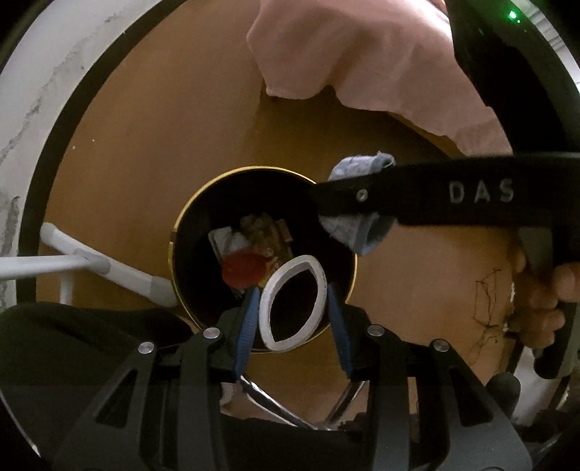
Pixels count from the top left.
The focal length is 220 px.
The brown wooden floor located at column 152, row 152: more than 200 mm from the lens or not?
yes
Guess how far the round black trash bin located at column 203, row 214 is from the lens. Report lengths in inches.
about 12.5 in
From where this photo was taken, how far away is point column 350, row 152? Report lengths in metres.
about 0.558 m
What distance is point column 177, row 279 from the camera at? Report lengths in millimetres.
about 255 mm
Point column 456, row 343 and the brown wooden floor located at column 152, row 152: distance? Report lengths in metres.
about 1.183 m
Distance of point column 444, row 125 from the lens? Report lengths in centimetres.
about 33.9 cm
